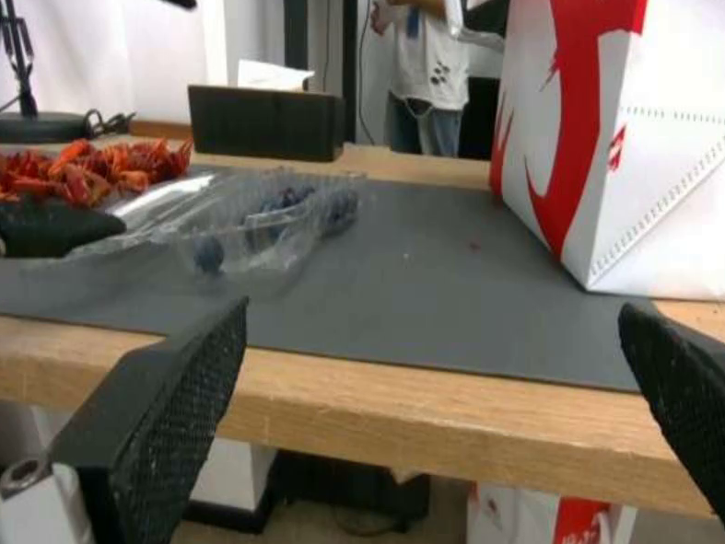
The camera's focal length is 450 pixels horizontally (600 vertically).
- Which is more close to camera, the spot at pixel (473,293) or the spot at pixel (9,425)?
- The spot at pixel (473,293).
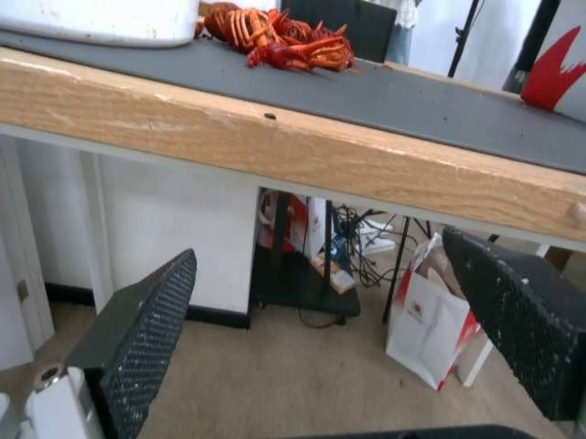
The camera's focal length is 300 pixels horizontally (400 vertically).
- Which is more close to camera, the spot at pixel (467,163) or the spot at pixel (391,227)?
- The spot at pixel (467,163).
